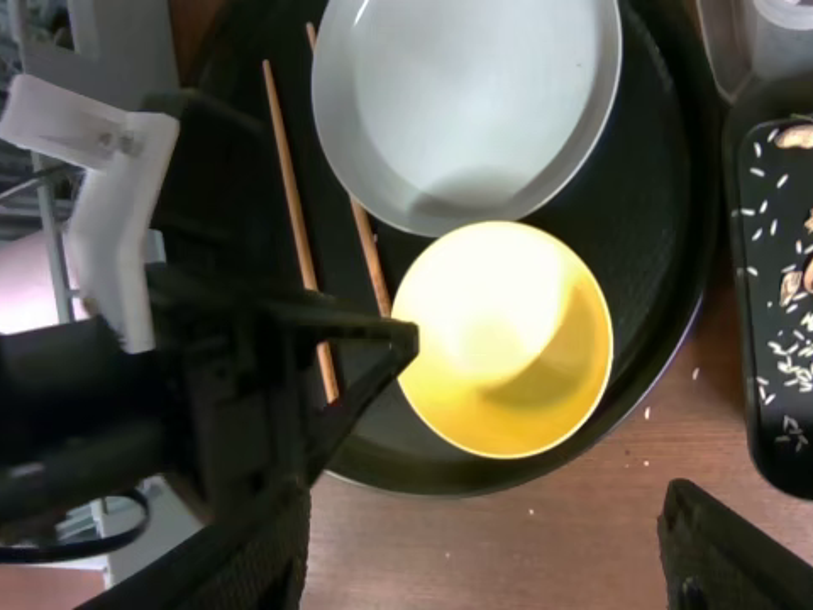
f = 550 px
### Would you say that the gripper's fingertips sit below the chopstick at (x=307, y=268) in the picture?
Yes.

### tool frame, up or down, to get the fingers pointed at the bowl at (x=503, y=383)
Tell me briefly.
It's down.

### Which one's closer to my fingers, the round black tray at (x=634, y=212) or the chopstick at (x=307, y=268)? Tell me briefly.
The round black tray, it's closer.

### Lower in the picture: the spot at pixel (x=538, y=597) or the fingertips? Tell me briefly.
In the picture, the spot at pixel (x=538, y=597) appears lower than the fingertips.

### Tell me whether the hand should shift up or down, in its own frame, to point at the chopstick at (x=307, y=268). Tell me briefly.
Go down.

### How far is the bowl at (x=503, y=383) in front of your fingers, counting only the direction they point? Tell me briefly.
Roughly 205 millimeters ahead of the tips.

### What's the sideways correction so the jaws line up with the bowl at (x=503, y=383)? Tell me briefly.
Roughly 12 millimeters right for the bowl at (x=503, y=383).

